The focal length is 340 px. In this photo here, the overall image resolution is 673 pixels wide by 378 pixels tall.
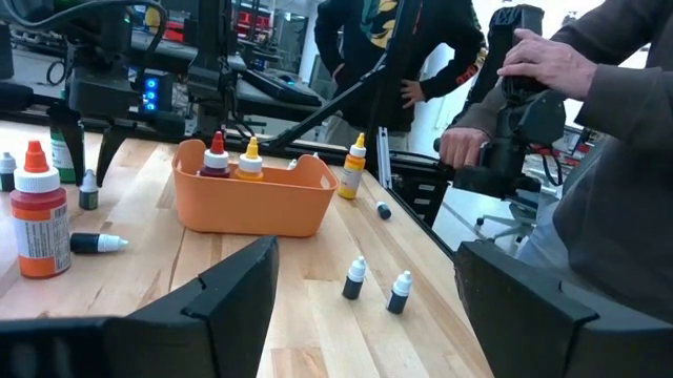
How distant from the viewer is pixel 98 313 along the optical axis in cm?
29.7

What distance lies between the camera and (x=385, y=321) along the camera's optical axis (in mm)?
373

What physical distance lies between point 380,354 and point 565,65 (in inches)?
14.73

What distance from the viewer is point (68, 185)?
0.46 m

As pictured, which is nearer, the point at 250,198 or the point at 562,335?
the point at 562,335

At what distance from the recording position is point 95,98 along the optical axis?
354 mm

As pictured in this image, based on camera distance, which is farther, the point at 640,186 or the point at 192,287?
the point at 640,186

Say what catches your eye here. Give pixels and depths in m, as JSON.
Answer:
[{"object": "table", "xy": [363, 331], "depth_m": 0.354}]

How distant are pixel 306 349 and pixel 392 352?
87mm

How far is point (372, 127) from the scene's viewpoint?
79.8 cm

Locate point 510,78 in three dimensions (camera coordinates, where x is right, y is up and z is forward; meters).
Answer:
(0.208, 0.138, 0.411)

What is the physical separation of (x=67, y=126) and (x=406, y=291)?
45.2 centimetres

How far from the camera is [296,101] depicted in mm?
917

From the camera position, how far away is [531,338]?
0.07 metres

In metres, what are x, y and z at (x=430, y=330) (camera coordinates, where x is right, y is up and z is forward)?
(0.101, -0.154, 0.377)

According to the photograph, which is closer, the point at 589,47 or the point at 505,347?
the point at 505,347

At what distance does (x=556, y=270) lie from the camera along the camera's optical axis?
1.728 ft
